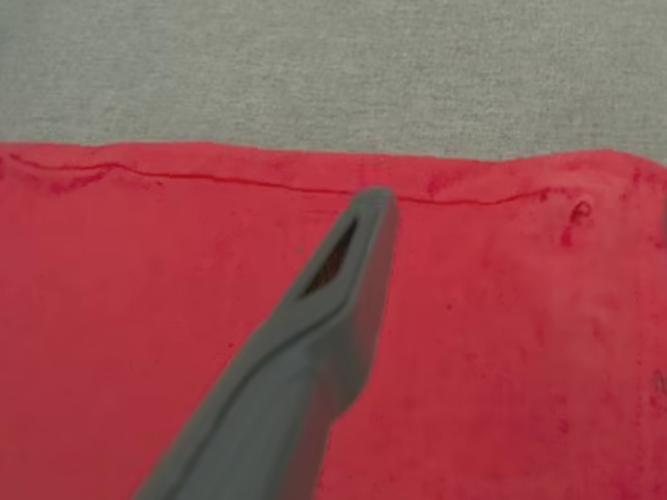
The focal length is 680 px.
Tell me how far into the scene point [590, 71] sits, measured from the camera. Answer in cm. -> 24.5 cm
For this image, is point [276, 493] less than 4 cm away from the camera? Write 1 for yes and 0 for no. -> 0
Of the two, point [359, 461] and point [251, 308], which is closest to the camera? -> point [359, 461]
